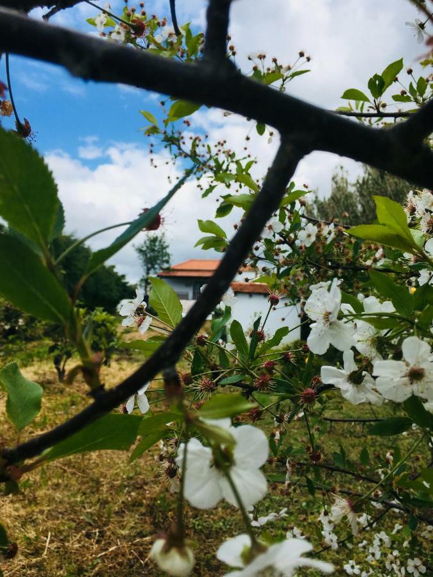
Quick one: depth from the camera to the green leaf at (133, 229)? Roughly 25.6 cm
